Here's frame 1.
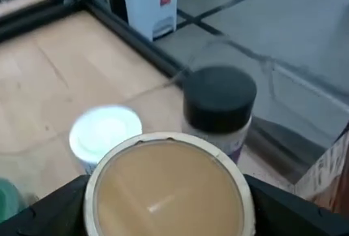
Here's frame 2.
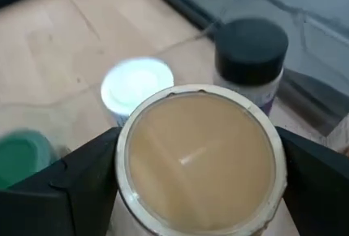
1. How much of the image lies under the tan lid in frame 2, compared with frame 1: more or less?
More.
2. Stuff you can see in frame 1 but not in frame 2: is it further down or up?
Up.
